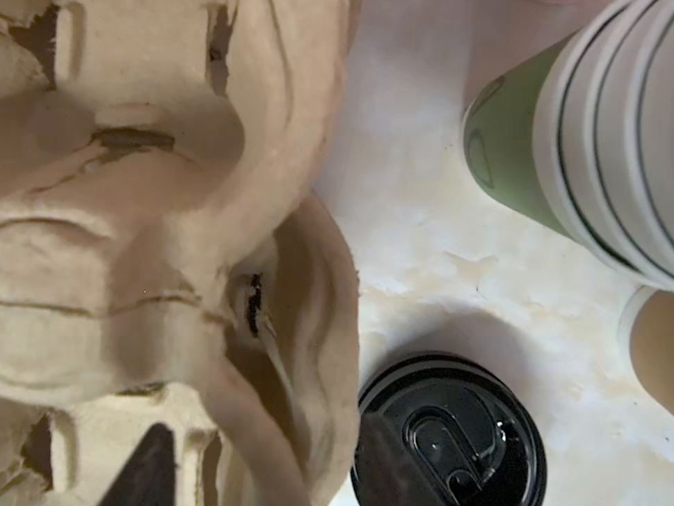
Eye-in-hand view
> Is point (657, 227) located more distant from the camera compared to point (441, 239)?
Nope.
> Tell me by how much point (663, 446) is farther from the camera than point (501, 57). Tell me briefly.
The extra depth of point (663, 446) over point (501, 57) is 5.0 cm.
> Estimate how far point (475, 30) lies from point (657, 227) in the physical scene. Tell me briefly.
From point (657, 227) to point (475, 30) it is 16.2 cm.
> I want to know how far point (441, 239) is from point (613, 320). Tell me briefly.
The vector from point (441, 239) to point (613, 320) has a length of 10.0 cm.
